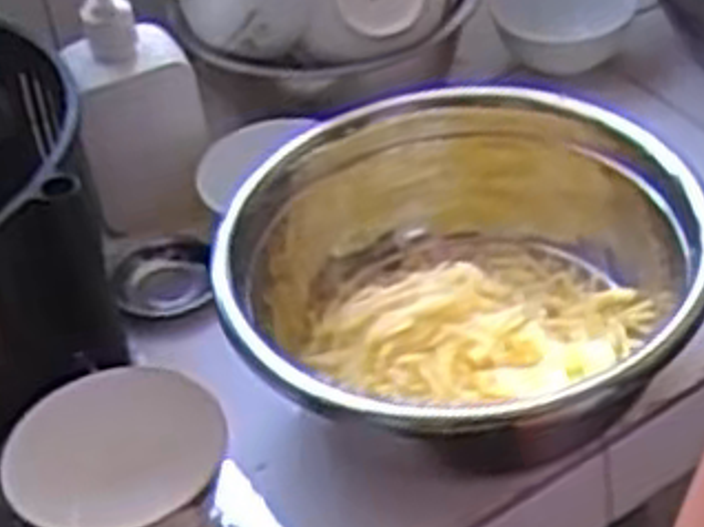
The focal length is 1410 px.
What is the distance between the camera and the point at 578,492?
0.80 meters

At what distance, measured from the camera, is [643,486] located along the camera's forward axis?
83.0 cm

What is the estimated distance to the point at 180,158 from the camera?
0.92 meters

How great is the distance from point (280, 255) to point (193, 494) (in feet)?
0.53

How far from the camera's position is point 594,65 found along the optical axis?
102.2 centimetres

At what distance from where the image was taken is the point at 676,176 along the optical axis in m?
0.72

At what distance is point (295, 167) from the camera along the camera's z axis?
32.58 inches

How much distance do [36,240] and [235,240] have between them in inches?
4.29

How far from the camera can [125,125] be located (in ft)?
2.91

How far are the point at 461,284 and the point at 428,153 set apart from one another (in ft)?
0.31

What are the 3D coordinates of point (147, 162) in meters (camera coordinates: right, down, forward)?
(-0.130, -0.064, 0.912)

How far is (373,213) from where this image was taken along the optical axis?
33.68 inches

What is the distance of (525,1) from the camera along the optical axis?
3.326ft

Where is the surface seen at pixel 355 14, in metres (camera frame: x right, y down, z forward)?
(0.003, -0.162, 0.920)

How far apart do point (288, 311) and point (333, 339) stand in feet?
0.11

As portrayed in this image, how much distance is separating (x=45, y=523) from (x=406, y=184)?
295 mm

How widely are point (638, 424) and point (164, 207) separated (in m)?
0.35

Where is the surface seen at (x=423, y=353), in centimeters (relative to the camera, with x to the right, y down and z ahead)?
(4.0, 4.9, 77.2)
